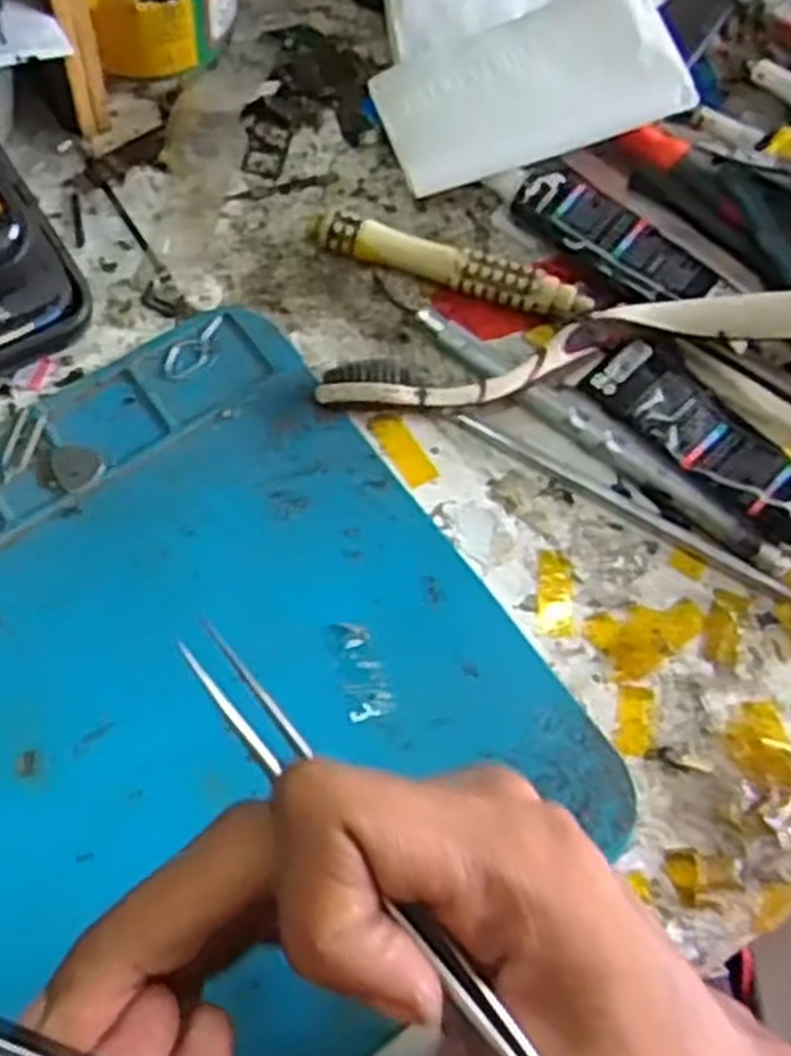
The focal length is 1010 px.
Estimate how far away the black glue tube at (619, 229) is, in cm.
32.4
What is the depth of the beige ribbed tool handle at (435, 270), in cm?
32.6
